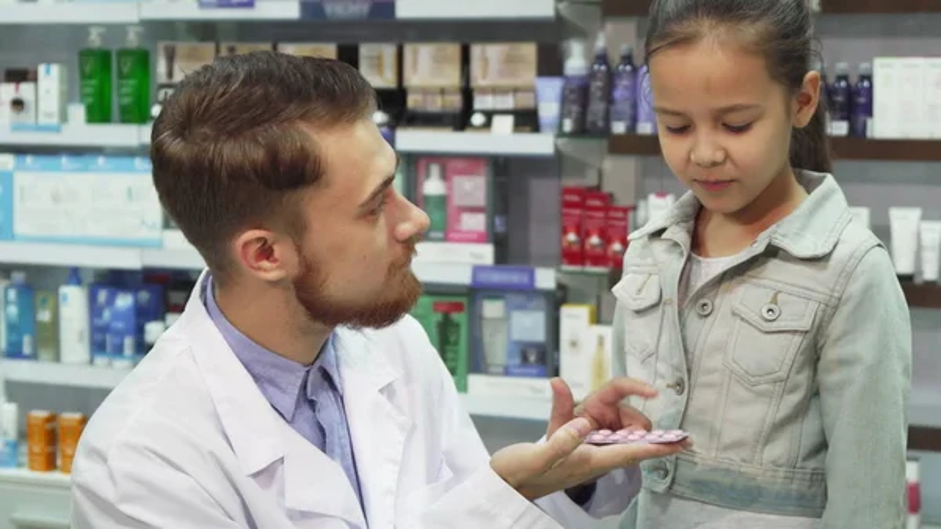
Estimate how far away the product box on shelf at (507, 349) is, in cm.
350.2
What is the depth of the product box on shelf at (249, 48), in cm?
367.7
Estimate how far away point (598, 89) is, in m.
3.31
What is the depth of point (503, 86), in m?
3.38
